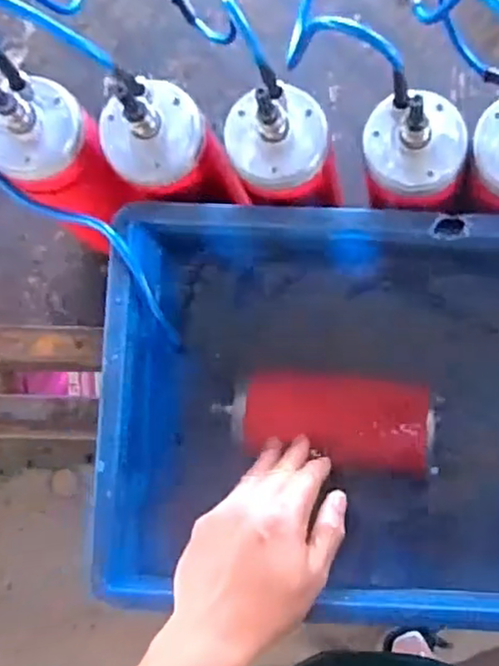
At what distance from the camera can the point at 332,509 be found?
0.457m

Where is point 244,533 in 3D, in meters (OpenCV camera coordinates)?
(-0.002, 0.133, 0.426)

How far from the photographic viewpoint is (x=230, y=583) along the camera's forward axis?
0.416m

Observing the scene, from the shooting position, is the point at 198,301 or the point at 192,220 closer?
the point at 192,220

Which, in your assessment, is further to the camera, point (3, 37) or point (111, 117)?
point (3, 37)

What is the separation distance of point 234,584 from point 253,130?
1.030 feet

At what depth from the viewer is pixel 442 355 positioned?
0.555m

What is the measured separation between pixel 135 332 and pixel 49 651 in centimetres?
116.8

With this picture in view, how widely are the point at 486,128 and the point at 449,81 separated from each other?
0.222 meters

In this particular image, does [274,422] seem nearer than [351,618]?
No

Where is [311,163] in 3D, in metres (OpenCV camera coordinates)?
(0.048, -0.117, 0.489)

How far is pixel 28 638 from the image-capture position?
1418 millimetres

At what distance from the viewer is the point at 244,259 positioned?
1.767ft

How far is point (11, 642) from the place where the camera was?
4.635 ft

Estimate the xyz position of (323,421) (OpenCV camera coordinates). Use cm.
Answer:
(7.1, 8.4, 60.3)

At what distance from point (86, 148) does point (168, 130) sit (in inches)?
2.57

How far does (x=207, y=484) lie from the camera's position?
22.49 inches

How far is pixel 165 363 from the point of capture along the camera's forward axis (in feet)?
1.826

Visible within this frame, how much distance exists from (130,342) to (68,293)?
0.680ft

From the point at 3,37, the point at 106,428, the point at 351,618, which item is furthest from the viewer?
the point at 3,37

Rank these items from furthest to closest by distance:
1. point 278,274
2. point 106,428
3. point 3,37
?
point 3,37
point 278,274
point 106,428

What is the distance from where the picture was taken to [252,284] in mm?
553

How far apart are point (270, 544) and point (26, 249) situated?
40.5 cm
